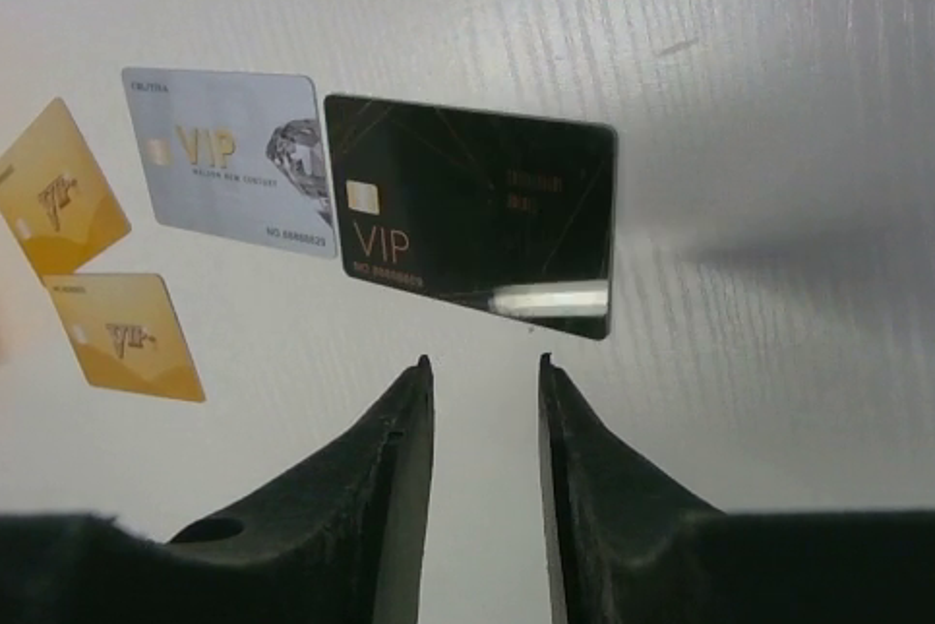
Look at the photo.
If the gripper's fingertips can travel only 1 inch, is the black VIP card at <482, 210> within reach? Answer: No.
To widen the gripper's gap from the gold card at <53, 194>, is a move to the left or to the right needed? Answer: Right.
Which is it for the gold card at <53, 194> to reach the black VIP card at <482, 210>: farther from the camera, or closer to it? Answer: Closer.
